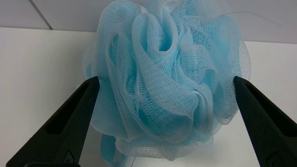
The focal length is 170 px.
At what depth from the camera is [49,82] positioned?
212mm

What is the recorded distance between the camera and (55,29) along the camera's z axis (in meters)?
0.235

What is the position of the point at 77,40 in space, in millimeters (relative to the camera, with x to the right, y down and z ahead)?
(-94, -57, 234)

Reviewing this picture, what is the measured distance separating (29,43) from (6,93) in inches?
2.68

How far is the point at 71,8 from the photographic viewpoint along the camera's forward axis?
19.7 cm

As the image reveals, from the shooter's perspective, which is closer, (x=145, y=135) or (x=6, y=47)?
(x=145, y=135)

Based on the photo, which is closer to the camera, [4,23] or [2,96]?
[2,96]

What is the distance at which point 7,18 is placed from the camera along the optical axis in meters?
0.215

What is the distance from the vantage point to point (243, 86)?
108mm

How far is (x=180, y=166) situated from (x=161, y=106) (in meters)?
0.131

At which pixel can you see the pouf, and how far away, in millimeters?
[164, 85], 97 millimeters

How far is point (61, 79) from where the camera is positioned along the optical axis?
0.703 ft

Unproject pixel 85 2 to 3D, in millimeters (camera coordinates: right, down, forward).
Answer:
(-66, -86, 187)

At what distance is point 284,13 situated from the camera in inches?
8.23

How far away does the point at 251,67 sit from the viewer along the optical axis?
25.2 cm

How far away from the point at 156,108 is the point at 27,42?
215mm

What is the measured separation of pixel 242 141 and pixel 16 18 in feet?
1.049

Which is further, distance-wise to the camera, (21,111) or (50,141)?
(21,111)
